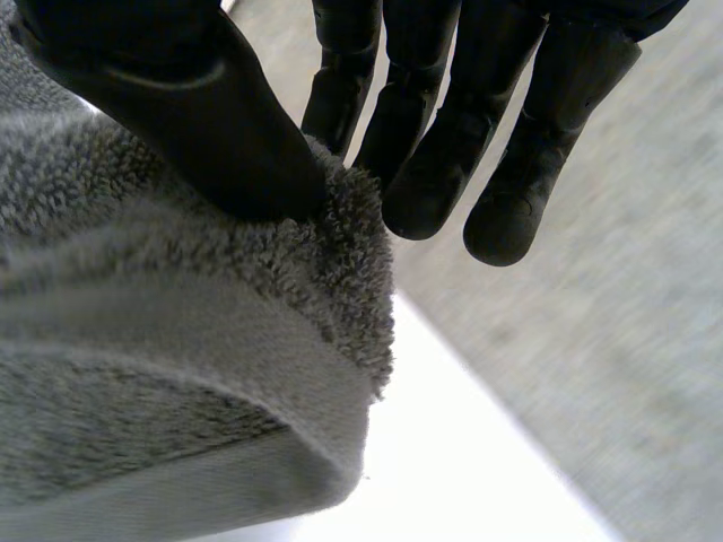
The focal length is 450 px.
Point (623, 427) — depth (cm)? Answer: ~54.3 centimeters.
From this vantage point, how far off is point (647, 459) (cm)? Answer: ~53.0 centimeters.
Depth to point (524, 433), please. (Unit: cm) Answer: ~59.2 centimeters.
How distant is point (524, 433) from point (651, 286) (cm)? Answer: ~24.5 centimeters.
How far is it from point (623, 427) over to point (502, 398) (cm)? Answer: ~14.6 centimeters.
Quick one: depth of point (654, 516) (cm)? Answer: ~52.6 centimeters.
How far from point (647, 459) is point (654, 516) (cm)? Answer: ~6.7 centimeters.
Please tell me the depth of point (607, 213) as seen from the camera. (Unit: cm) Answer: ~55.7 centimeters.
